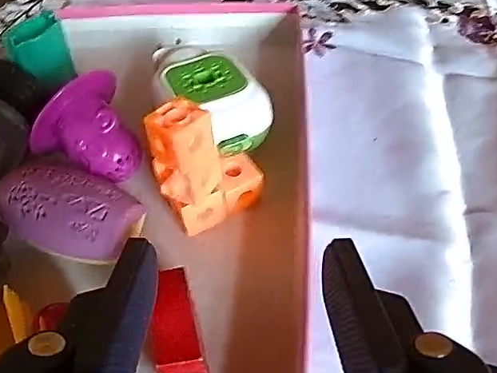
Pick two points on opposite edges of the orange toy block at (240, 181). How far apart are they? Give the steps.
Physical span: about 2.6 cm
Edges: (232, 154), (249, 207)
Span in the image = sqrt((249 - 232)^2 + (207 - 154)^2) = 56 px
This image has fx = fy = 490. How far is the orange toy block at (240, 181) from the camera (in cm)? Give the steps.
Depth = focal length * physical span / span in the image = 490 * 2.6 / 56 = 22.8 cm
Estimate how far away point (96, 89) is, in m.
0.233
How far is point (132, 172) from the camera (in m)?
0.235
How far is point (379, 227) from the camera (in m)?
0.224
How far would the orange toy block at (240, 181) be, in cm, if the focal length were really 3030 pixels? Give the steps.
Depth = focal length * physical span / span in the image = 3030 * 2.6 / 56 = 140.7 cm
